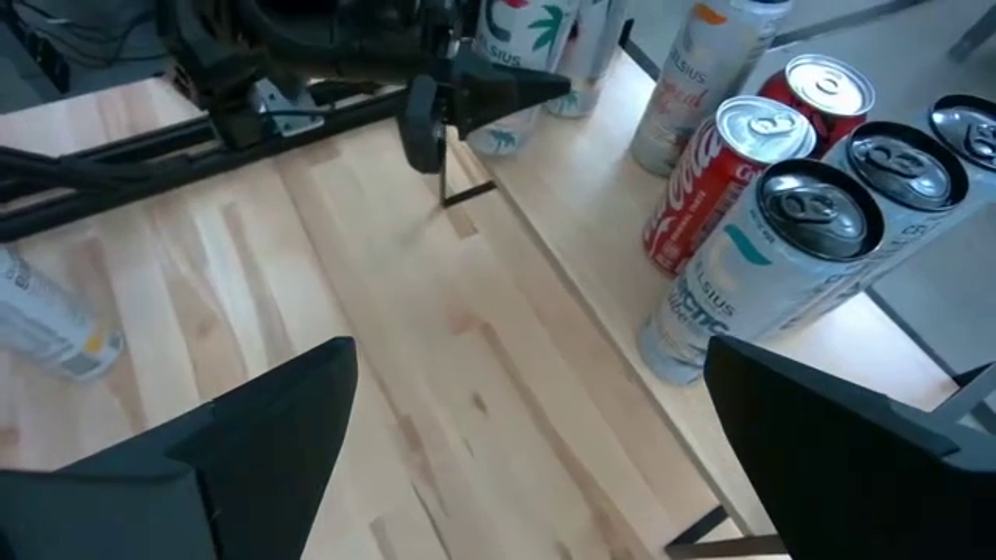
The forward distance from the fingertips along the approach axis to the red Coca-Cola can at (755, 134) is 0.190 meters.
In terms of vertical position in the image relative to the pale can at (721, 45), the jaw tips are further down.
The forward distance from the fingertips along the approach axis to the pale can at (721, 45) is 0.249 meters.
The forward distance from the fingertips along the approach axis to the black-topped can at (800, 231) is 0.105 meters.
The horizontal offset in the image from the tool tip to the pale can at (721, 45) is 0.130 meters right.
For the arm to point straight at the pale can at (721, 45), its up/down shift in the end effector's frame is 0.081 meters up.
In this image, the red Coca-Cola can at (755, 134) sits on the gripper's right.
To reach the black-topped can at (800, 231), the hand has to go right.
